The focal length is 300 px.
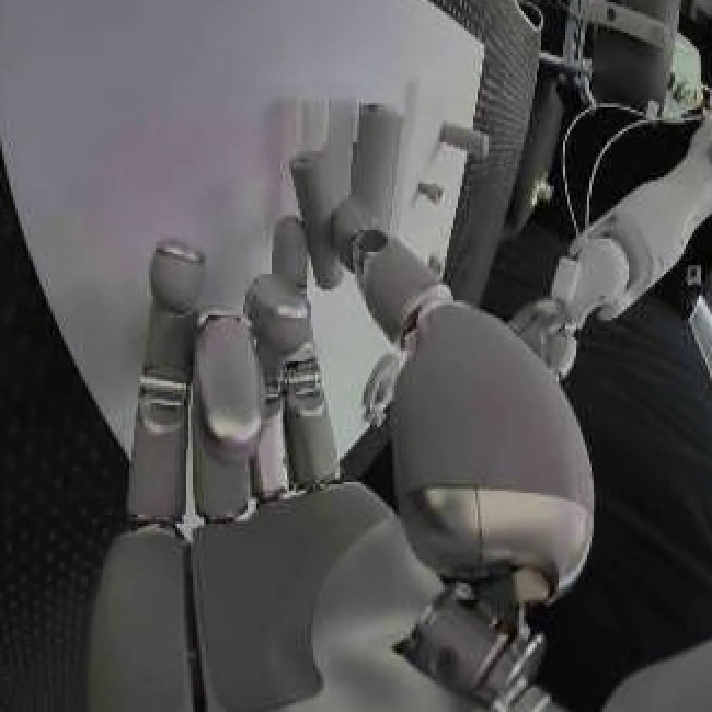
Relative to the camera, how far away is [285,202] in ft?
0.46

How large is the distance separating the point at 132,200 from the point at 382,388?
291 millimetres

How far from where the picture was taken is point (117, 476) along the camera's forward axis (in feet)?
0.41

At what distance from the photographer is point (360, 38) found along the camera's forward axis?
0.12 metres

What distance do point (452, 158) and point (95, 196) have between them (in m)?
0.30

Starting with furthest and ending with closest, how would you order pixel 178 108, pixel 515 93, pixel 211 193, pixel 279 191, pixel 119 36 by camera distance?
pixel 515 93 → pixel 279 191 → pixel 211 193 → pixel 178 108 → pixel 119 36

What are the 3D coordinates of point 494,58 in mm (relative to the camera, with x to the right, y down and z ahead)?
(183, -296, 271)

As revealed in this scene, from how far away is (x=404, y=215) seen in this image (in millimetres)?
235

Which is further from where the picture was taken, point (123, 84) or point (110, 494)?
point (110, 494)

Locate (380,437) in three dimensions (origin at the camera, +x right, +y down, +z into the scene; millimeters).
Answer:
(40, 107, 480)

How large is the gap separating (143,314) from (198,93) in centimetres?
7.7

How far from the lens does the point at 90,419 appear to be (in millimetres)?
102

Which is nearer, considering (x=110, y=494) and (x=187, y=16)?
(x=187, y=16)

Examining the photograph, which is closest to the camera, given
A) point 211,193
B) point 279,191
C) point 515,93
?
point 211,193

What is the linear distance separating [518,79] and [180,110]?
0.55 m

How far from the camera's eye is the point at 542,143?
1.07m

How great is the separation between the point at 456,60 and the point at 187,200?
257mm

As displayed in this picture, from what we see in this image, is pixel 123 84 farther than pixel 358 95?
No

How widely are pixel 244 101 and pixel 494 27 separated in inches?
13.69

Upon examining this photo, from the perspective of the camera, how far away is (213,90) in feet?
0.28

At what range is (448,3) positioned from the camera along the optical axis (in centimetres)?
16.7

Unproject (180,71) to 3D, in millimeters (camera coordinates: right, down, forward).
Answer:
(-64, -82, 74)

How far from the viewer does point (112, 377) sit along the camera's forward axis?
0.10 meters
